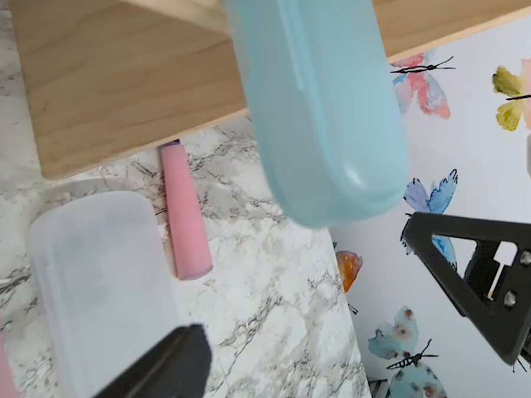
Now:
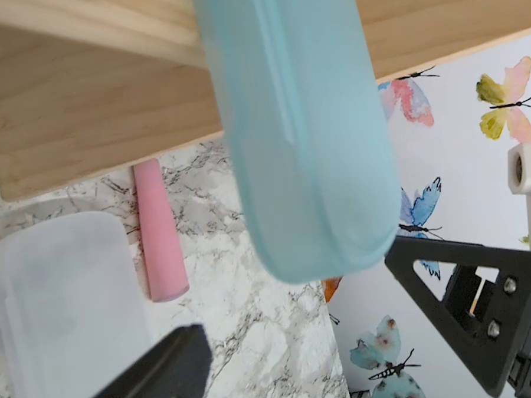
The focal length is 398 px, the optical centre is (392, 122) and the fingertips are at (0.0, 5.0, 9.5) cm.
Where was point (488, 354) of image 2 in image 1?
[503, 324]
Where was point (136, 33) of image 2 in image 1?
out of view
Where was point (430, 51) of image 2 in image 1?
[439, 28]
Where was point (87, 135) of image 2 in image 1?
[119, 116]
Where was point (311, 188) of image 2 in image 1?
[323, 136]
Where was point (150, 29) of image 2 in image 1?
out of view
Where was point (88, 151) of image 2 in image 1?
[120, 131]
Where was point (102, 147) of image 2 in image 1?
[133, 127]
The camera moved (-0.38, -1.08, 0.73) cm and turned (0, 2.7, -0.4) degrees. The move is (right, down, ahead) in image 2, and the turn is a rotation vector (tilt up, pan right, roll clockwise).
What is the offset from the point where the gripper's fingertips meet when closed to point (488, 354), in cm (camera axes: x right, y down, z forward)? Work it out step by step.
In image 1: (503, 324)
Lens distortion: small
With the camera's turn undone = (503, 324) rotated by (0, -2.7, 0.4) degrees = (482, 322)
Parallax in y = 322 − 354 = -32 px
Pixels from centre = 322 − 122 = 200 px
Depth = (focal length × move down − pixels from centre × move ahead) ÷ parallax = (398 × (-1.08) − 200 × 0.73) ÷ (-32) = (-429.84 − 146) ÷ (-32) = -575.84 ÷ (-32) = 18.0 cm
Right of the camera ≈ 4.3 cm
Down from the camera ≈ 9.8 cm
From the fingertips = (right, down, depth) − fingertips = (4.3, 9.8, 18.0) − (0.0, 5.0, 9.5) = (4.3, 4.8, 8.5) cm
Between the fingers? no
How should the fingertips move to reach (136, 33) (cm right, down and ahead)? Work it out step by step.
In image 1: out of view, so can't triangulate
Depth by eye ≈ 7.6 cm
Right of the camera = (x − centre x) × depth ÷ focal length = (136 − 392) × 7.6 ÷ 398 = -4.9 cm
Down from the camera = (y − centre y) × depth ÷ focal length = (33 − 122) × 7.6 ÷ 398 = -1.7 cm
From the fingertips = (right, down, depth) − fingertips = (-4.9, -1.7, 7.6) − (0.0, 5.0, 9.5) = (-4.9, -6.7, -1.9) cm
Between the fingers? no
